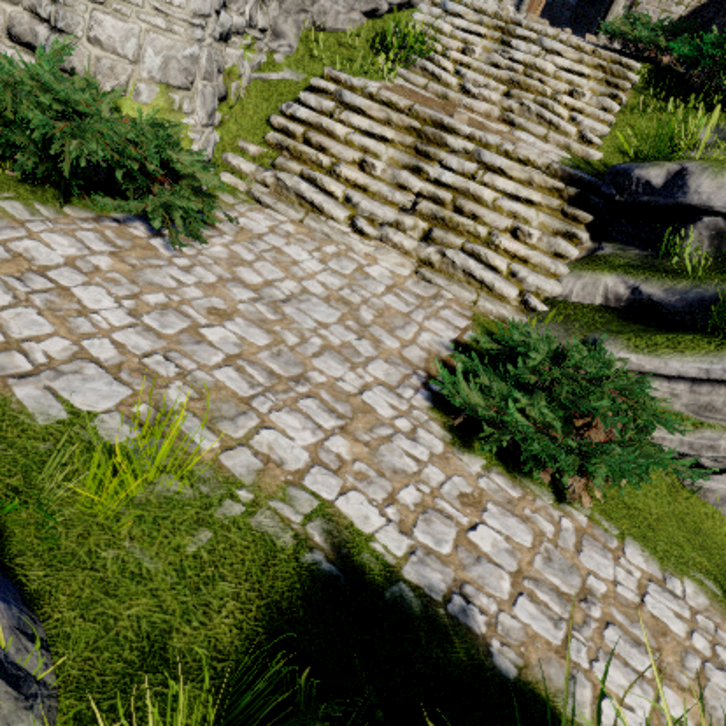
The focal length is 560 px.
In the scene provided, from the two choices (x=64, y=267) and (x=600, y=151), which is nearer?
(x=64, y=267)

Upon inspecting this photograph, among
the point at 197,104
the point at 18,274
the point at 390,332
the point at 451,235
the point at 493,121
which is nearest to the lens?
the point at 18,274

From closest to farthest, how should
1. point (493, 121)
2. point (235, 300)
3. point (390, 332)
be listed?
point (235, 300) → point (390, 332) → point (493, 121)

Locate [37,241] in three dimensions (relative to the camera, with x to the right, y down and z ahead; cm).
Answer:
(-284, -105, 492)

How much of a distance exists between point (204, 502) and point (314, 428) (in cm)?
123

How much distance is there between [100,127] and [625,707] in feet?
20.5

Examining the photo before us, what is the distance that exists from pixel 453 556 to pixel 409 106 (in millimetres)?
7407

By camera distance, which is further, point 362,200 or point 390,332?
point 362,200

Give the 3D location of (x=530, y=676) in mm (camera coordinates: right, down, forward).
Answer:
(993, 1863, 3224)

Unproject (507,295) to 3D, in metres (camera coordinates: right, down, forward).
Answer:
(1.83, -0.83, 7.24)

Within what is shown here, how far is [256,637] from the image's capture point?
2723 millimetres

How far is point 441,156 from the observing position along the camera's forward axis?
8392 millimetres

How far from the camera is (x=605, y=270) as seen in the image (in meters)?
7.34

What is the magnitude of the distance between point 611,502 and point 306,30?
9152 millimetres

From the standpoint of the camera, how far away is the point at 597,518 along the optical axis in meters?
4.93

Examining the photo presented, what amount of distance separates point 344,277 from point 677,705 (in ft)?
16.7

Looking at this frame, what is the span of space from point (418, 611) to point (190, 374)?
2371 millimetres

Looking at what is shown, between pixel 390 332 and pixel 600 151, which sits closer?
pixel 390 332

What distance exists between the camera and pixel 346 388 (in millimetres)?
4998

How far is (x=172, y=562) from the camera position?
2.88 metres

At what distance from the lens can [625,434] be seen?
514 centimetres

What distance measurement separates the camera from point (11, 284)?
4.26 m

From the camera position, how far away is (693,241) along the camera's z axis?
6.69 metres
